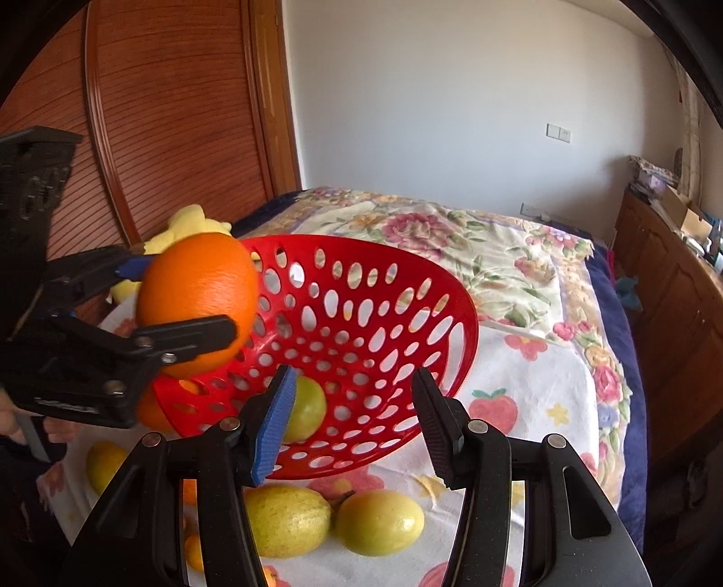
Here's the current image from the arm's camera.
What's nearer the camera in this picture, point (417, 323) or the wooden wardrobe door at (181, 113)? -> point (417, 323)
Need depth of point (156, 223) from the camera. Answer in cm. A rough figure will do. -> 74 cm
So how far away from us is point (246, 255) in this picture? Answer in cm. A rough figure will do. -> 15 cm
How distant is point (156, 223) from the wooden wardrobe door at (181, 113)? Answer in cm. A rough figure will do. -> 40 cm
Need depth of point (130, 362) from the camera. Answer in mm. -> 80 mm
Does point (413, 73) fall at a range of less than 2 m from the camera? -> yes
